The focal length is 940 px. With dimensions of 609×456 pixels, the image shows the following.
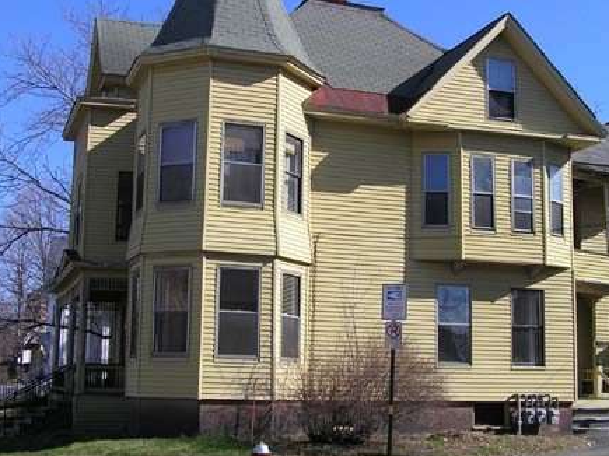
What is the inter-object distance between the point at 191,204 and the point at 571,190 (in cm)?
985

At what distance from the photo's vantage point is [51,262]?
47.2 metres

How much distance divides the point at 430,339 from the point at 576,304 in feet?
15.0

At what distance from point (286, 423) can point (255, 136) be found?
5647 millimetres

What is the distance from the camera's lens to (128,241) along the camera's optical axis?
2188 cm

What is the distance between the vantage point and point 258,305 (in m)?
18.1

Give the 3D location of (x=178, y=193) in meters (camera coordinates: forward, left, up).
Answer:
(18.47, 2.48, 0.68)

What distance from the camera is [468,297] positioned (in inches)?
836

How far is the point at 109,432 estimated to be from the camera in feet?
65.7

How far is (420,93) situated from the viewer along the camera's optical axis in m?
21.3

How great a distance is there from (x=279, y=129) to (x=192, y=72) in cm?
206

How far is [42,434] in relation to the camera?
21.3 metres

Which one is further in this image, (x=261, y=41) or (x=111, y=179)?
(x=111, y=179)

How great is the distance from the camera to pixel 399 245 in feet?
68.6

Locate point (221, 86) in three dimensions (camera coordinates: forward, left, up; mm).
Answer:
(18400, 1626, 2798)

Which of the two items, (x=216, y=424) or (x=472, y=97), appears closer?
(x=216, y=424)

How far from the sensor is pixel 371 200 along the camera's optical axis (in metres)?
20.8

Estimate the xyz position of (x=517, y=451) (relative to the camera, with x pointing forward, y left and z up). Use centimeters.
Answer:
(1812, -412, -432)

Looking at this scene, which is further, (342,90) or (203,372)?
(342,90)

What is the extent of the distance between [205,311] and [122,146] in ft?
23.0

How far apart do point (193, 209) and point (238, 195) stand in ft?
3.04
